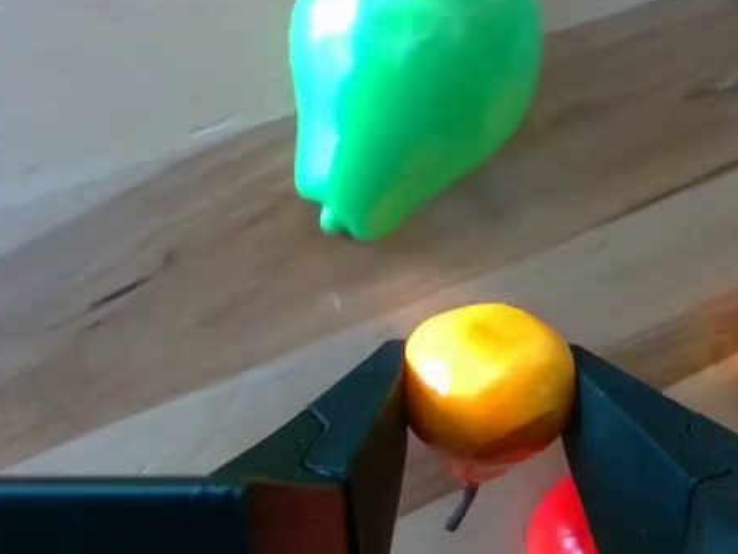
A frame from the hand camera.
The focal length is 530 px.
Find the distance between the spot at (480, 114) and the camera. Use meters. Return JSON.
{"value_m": 0.095}

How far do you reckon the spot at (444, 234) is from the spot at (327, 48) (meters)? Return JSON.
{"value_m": 0.043}

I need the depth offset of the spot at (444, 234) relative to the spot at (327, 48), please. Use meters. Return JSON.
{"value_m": 0.021}

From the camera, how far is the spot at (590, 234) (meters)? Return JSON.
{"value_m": 0.117}

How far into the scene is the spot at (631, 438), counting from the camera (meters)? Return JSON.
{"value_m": 0.066}

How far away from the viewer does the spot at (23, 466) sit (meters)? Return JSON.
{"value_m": 0.107}

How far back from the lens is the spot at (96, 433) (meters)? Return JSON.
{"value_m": 0.108}

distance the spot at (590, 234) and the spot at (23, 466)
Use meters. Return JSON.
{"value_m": 0.124}

